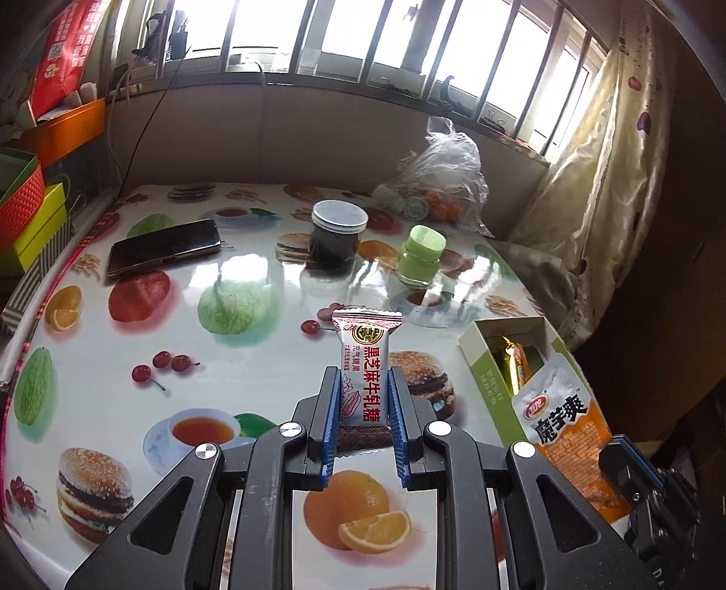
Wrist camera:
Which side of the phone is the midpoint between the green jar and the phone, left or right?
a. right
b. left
a. right
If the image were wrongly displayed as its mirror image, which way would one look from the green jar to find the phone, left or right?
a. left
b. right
b. right
